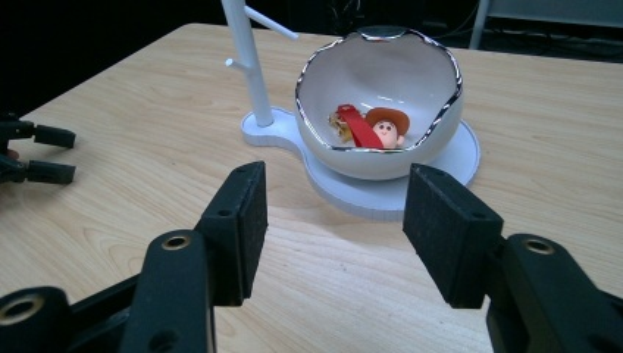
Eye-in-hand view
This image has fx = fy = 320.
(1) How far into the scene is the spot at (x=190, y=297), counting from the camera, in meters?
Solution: 0.053 m
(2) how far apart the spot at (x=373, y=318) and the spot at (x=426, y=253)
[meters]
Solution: 0.148 m
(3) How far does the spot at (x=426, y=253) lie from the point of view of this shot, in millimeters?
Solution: 91 mm
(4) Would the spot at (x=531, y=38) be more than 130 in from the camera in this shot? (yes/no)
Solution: no
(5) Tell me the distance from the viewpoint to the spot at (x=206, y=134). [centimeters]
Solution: 39.7 cm
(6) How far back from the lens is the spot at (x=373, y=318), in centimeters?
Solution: 21.8 cm
